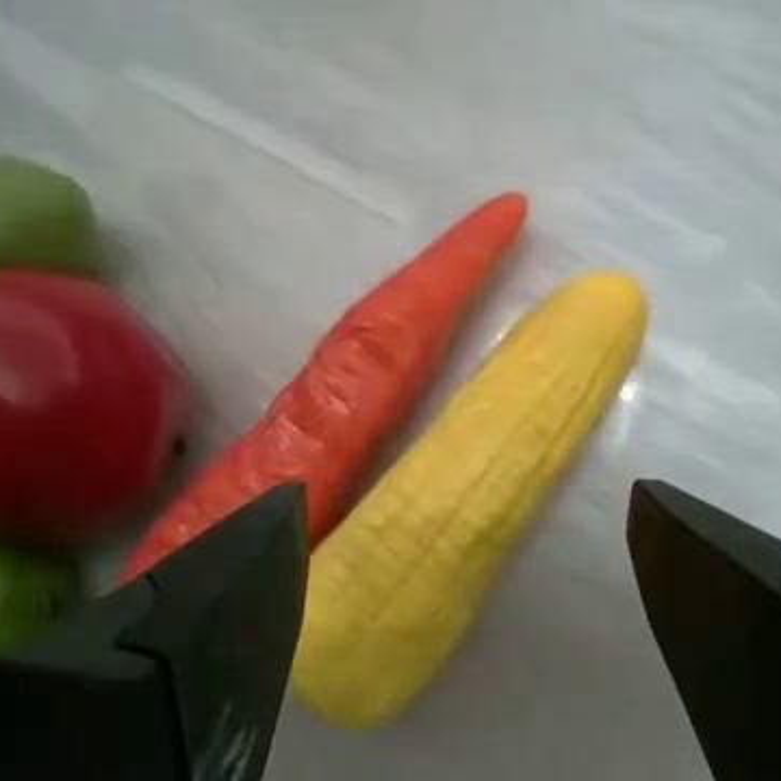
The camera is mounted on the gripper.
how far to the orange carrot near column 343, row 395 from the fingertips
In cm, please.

6.5

